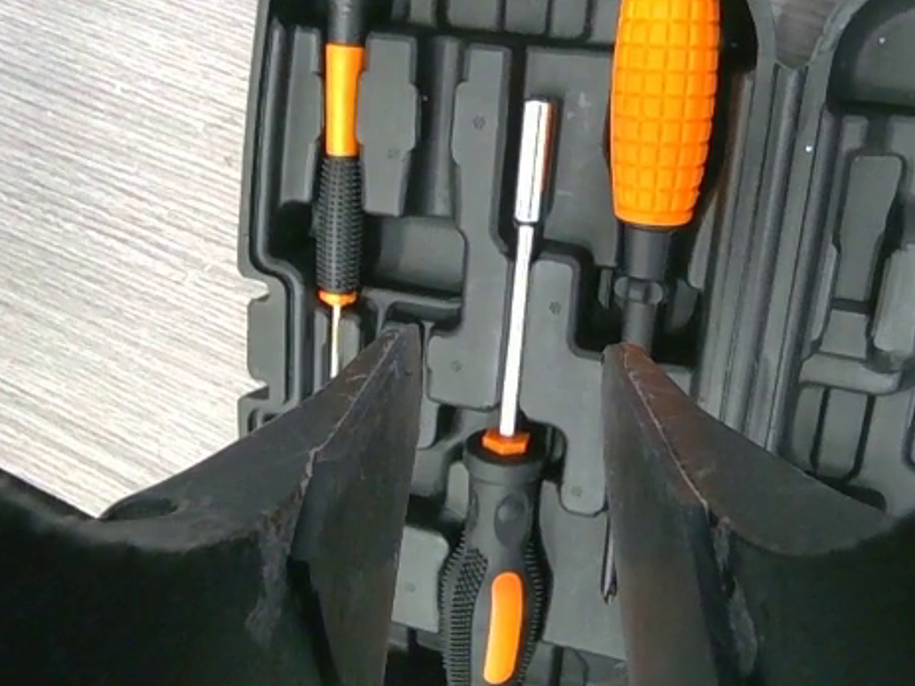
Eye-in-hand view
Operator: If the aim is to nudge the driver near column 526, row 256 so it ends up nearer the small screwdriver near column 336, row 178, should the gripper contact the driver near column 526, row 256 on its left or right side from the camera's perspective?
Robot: right
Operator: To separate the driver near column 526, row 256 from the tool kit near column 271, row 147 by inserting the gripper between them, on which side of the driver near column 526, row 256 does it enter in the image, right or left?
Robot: left
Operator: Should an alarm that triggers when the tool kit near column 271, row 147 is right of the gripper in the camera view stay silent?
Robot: yes
